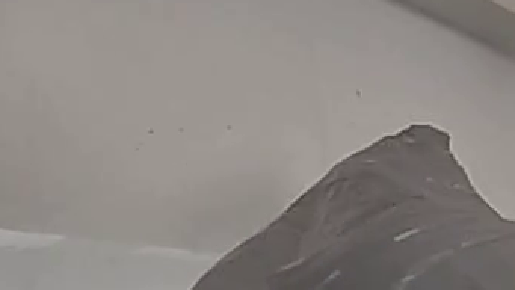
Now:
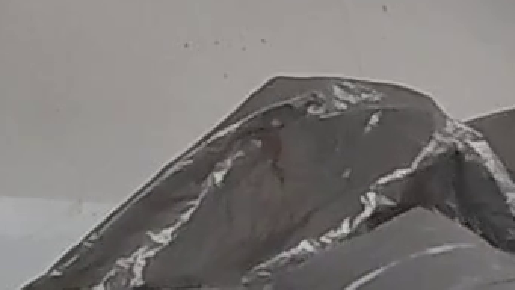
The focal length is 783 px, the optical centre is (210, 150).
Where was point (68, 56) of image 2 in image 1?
[34, 138]
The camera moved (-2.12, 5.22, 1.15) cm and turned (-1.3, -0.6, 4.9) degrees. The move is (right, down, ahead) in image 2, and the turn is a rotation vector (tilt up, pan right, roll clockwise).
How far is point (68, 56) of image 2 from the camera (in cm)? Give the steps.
Same point in image 1: (34, 138)
Lens distortion: small
Corrected for the turn = (34, 138) rotated by (1.3, 0.6, -4.9) degrees = (41, 135)
Shift in y = 135 - 56 = 79 px
Pixels from centre = 135 - 150 = -15 px
Depth = (focal length × move down - pixels from centre × move ahead) / shift = (783 × 5.22 - (-15) × 1.15) / 79 = (4087.26 - (-17.25)) / 79 = 4104.51 / 79 = 52.0 cm
